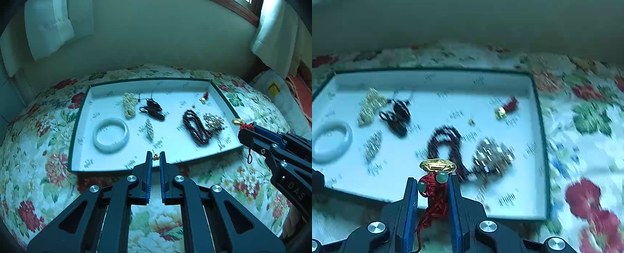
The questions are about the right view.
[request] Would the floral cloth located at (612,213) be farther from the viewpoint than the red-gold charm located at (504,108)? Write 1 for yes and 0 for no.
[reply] 0
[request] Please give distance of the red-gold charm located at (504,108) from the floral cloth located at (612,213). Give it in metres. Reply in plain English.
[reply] The vector from the red-gold charm located at (504,108) to the floral cloth located at (612,213) has a length of 0.191 metres.
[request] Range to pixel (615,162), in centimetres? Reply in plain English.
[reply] Pixel (615,162) has a depth from the camera of 23.9 centimetres.
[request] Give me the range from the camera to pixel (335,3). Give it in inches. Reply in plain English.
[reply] Pixel (335,3) has a depth from the camera of 17.5 inches.
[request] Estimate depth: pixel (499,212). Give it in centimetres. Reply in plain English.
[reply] In this image, the depth of pixel (499,212) is roughly 20.3 centimetres.
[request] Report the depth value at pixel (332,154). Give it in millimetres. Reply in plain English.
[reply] In this image, the depth of pixel (332,154) is roughly 243 millimetres.
